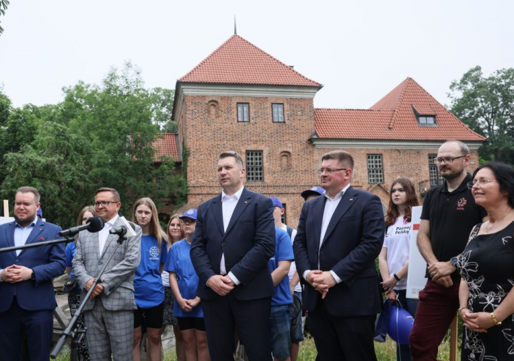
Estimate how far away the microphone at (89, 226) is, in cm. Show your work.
Edge pixels: (59, 235), (104, 221)
True span across the line of sight ≈ 38.9 cm
Apparent span = sqrt((104 - 59)^2 + (235 - 221)^2) = 47 px
Focal length ≈ 470 px
Distance = focal length * true span / apparent span = 470 * 38.9 / 47 = 389.0 cm
